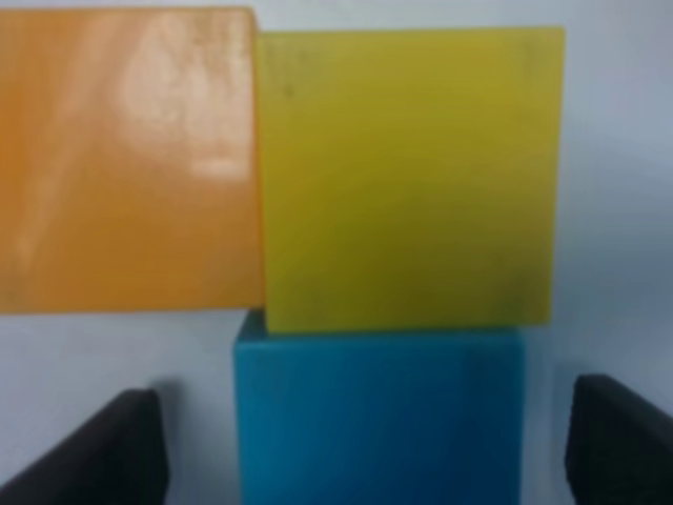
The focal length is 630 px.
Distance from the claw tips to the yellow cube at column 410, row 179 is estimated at 5 centimetres.
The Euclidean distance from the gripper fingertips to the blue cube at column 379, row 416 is 3 centimetres.
